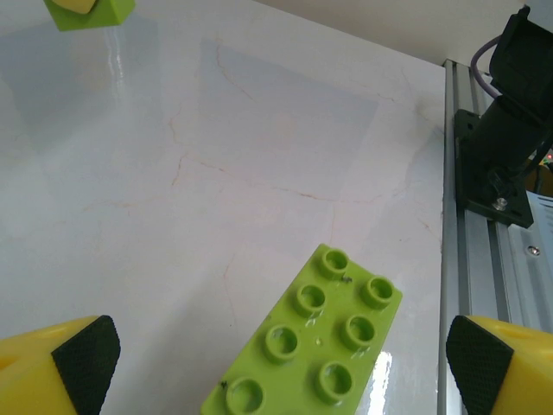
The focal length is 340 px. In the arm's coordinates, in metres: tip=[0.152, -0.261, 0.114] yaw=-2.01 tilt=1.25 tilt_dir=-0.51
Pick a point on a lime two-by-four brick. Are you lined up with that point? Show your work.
Lime two-by-four brick: at (306, 347)
Spot straight below the gripper: (282, 333)
Error right in the picture ≈ 0.006 m
Error up in the picture ≈ -0.004 m
Picture right, in the arm's axes = (cos(yaw), sin(yaw)) = (cos(-2.01), sin(-2.01)) = (-0.425, -0.905)
Picture up, in the arm's axes = (-sin(yaw), cos(yaw)) = (0.905, -0.425)
Move = error right × picture right + error up × picture up = 0.006 × (-0.425, -0.905) + (-0.004) × (0.905, -0.425) = (-0.006, -0.004) m
Target = tip + move = (0.152, -0.261) + (-0.006, -0.004) = (0.146, -0.265) m
Distance to move = √((-0.006)² + (-0.004)²) = 0.007 m
Lined up (within 0.02 m)? 0.007 < 0.02, so yes
